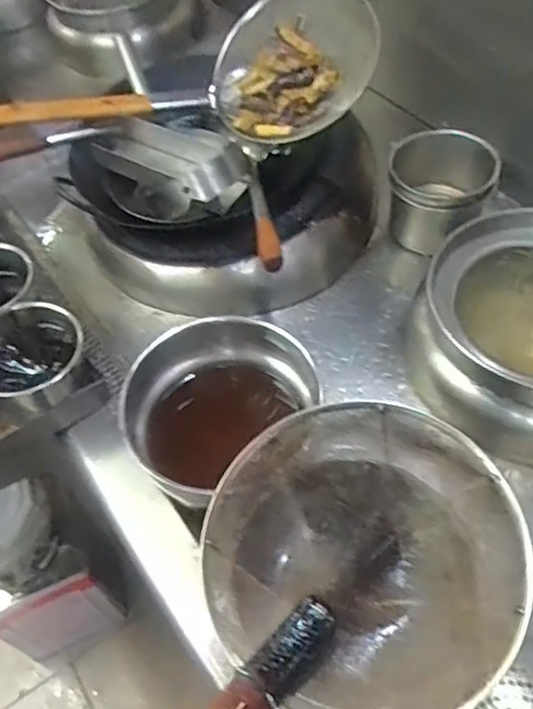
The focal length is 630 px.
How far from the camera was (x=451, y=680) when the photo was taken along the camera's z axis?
21.23 inches

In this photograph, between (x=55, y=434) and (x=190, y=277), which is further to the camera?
(x=190, y=277)

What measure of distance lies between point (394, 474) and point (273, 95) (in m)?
0.721

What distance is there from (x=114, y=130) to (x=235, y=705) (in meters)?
0.939

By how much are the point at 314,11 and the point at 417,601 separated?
37.81 inches

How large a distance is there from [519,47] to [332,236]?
1.528 feet

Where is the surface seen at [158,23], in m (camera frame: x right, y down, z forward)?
(-0.264, -0.806, 1.534)

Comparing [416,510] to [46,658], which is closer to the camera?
[416,510]

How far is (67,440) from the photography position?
2.875 feet

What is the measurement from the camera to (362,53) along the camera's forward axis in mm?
1026

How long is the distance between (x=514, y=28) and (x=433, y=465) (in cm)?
84.0

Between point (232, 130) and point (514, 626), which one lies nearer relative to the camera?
point (514, 626)

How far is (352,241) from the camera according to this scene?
3.614ft

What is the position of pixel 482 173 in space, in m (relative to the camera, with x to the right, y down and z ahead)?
(0.360, -0.303, 1.056)

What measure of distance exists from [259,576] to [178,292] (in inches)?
23.22

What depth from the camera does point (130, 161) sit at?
1.111m

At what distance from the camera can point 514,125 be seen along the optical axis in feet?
3.806

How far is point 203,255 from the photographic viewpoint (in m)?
1.050

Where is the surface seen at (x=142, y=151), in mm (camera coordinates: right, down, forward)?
(-219, -359, 1117)

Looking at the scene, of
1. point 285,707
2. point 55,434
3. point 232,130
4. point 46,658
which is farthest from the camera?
point 46,658

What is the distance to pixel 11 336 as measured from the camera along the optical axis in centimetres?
89.2

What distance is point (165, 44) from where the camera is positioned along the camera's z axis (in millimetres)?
1511

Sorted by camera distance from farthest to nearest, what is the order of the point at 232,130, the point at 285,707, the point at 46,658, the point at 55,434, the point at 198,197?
the point at 46,658 → the point at 232,130 → the point at 198,197 → the point at 55,434 → the point at 285,707
